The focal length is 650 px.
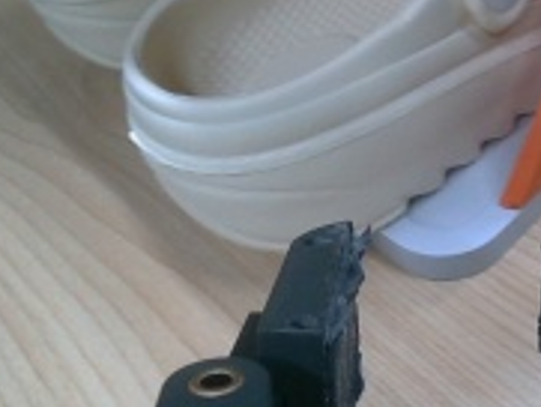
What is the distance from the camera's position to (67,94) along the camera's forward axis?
30.6cm

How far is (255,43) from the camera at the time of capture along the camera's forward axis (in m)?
0.21

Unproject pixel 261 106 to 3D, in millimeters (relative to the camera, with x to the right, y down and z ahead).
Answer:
(-1, -23, 160)

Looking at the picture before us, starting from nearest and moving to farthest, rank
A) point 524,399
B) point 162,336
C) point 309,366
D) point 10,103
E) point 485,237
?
point 309,366, point 524,399, point 485,237, point 162,336, point 10,103

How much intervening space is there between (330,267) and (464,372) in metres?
0.10

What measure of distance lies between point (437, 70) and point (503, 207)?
0.05m

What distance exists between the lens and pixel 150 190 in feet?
0.82

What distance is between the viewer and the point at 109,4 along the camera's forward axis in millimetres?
251

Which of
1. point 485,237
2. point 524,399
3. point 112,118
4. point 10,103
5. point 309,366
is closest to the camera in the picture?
point 309,366

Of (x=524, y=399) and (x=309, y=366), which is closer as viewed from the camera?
(x=309, y=366)

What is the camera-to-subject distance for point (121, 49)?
0.860 feet

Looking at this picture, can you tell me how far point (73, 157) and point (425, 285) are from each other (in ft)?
0.51

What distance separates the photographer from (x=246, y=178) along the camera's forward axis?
169 mm

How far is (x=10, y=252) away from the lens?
0.825 ft

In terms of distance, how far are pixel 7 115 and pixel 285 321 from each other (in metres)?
0.26

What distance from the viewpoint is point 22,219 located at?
261 millimetres

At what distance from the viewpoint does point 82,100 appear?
30.0 cm

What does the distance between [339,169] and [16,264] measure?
0.13 meters

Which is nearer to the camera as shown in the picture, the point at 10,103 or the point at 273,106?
the point at 273,106

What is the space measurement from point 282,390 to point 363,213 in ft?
0.37

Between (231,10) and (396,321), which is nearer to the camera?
(396,321)

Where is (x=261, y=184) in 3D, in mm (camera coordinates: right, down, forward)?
(-1, -5, 170)

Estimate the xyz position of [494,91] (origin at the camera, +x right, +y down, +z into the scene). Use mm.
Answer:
(65, -33, 183)
